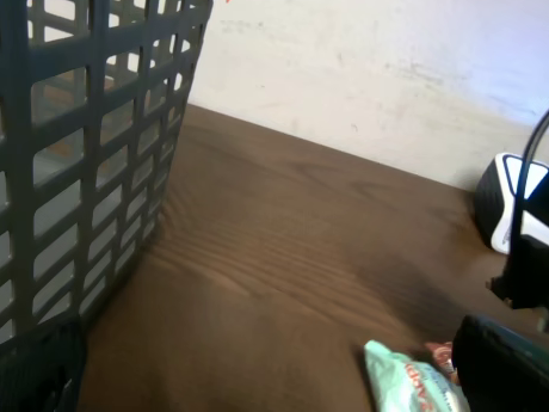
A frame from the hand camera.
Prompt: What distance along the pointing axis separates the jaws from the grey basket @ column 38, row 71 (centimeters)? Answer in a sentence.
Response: The remaining forward travel before the fingers are even with the grey basket is 4.3 cm.

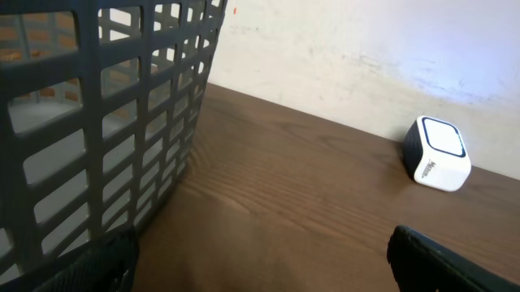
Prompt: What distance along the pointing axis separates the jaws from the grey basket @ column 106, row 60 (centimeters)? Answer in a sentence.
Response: The remaining forward travel before the fingers are even with the grey basket is 4.1 cm.

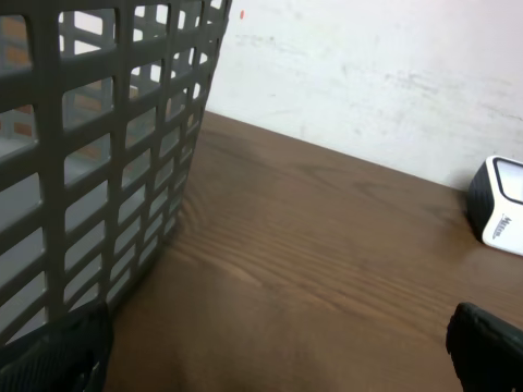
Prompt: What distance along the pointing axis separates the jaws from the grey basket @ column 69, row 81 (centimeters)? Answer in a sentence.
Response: The remaining forward travel before the fingers are even with the grey basket is 4.1 cm.

